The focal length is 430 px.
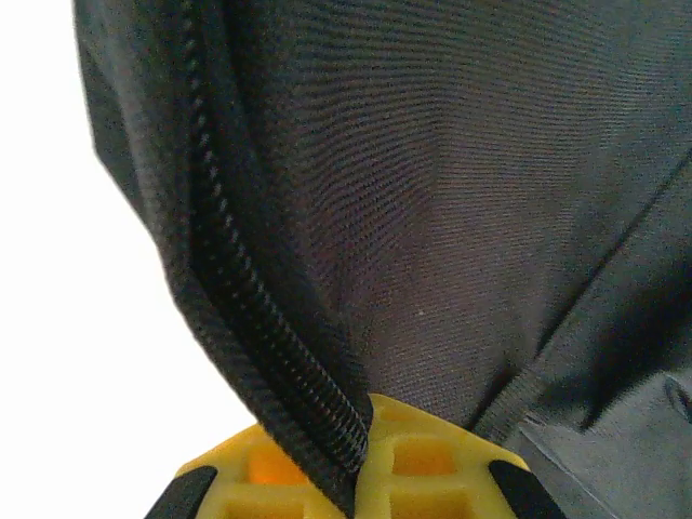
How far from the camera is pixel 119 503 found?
0.153 meters

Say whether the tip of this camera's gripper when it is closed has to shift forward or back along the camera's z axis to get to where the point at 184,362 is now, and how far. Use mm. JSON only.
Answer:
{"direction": "forward", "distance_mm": 57}

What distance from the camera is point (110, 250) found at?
12.9 cm

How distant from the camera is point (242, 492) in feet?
0.193

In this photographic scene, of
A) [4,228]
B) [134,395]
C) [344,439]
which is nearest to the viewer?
[344,439]

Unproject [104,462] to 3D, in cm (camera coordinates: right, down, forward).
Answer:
(-8.4, 7.1, 14.6)

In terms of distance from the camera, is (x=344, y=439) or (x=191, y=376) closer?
(x=344, y=439)

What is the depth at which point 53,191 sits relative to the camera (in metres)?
0.118

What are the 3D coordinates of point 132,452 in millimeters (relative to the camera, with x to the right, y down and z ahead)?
(-76, 69, 150)

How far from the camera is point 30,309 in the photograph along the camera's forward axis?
12.3 centimetres

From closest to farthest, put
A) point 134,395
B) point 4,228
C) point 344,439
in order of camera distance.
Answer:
point 344,439
point 4,228
point 134,395

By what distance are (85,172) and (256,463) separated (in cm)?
9.9

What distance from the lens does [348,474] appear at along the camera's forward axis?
6.2 cm

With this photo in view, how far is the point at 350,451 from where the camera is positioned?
0.068 m

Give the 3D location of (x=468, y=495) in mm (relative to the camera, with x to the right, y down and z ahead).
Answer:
(17, 33, 58)

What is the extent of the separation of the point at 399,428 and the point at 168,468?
124 millimetres

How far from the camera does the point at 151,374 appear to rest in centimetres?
14.6

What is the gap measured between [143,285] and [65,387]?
0.040 meters

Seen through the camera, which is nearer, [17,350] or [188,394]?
[17,350]

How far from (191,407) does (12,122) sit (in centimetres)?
10.6

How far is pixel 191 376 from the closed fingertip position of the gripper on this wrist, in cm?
8.4

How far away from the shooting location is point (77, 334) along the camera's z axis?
0.430ft

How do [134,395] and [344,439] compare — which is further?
[134,395]

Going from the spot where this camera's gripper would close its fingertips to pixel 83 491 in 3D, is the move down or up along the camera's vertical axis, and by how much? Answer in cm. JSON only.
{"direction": "down", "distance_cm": 4.6}

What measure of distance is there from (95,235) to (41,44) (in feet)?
0.169

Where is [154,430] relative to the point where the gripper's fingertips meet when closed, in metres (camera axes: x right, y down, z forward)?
(-0.071, 0.027, 0.058)
